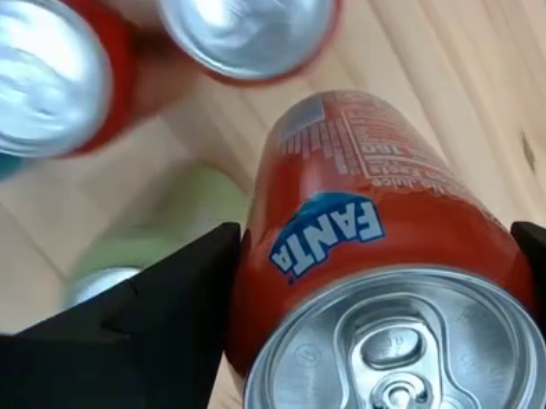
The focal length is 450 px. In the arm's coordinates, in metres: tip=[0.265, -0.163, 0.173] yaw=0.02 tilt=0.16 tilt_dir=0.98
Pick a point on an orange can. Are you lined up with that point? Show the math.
Orange can: at (377, 284)
Going straight down, the gripper lands at: (384, 238)
Offset right in the picture ≈ -0.009 m
Offset up in the picture ≈ 0.008 m, after correcting for the viewing angle (in raw pixels, the point is below the landing spot)
Picture right, in the arm's axes = (cos(yaw), sin(yaw)) = (cos(0.02), sin(0.02)) = (1.000, 0.020)
Picture up, in the arm's axes = (-sin(yaw), cos(yaw)) = (-0.020, 1.000)
Move = offset right × picture right + offset up × picture up = -0.009 × (1.000, 0.020) + 0.008 × (-0.020, 1.000) = (-0.009, 0.008) m
Target = tip + move = (0.265, -0.163) + (-0.009, 0.008) = (0.256, -0.155) m
Distance to move = √((-0.009)² + 0.008²) = 0.012 m
Lined up (within 0.02 m)? 0.012 < 0.02, so yes
